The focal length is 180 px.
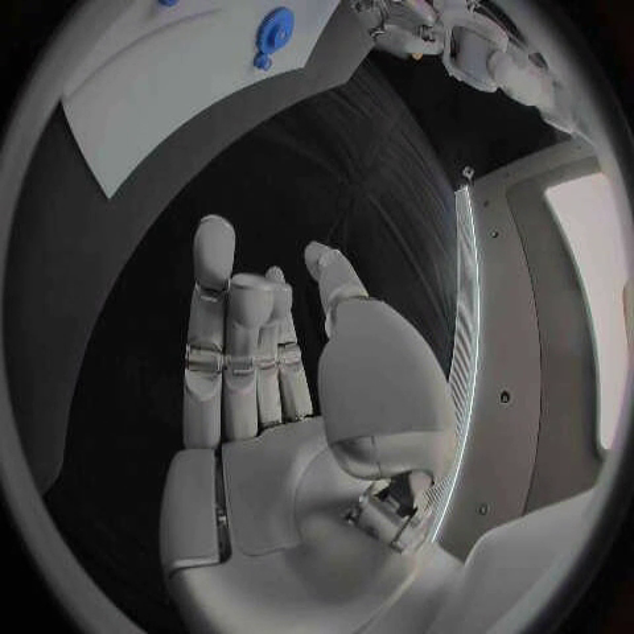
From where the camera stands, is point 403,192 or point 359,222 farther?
point 403,192

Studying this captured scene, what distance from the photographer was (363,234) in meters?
0.89

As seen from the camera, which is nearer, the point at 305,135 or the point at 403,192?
the point at 305,135

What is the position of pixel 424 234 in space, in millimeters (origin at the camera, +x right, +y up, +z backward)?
(1000, 584, -1334)

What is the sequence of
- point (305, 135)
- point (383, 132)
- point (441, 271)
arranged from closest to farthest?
point (305, 135) < point (383, 132) < point (441, 271)

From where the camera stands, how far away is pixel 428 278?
130.4cm

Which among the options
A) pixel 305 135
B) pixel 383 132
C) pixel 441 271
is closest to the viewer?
pixel 305 135

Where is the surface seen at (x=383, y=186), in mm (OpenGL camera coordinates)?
(486, 709, -1035)

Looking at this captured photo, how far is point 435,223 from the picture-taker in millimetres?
1525

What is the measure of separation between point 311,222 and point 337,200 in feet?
0.76

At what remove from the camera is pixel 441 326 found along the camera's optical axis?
1.43m

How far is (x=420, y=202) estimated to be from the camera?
1.36 meters

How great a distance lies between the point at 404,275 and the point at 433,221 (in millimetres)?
961

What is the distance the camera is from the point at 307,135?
0.71 m

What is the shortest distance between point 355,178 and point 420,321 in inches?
36.04

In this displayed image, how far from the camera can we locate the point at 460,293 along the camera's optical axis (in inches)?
70.84

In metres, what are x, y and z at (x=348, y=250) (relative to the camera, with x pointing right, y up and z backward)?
(0.171, 0.254, -0.822)

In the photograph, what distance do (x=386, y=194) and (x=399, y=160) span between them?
0.53 metres

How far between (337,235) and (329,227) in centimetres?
5.1

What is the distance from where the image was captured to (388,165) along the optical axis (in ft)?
3.63

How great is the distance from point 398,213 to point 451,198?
2120mm

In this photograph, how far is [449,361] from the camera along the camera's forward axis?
5.078ft
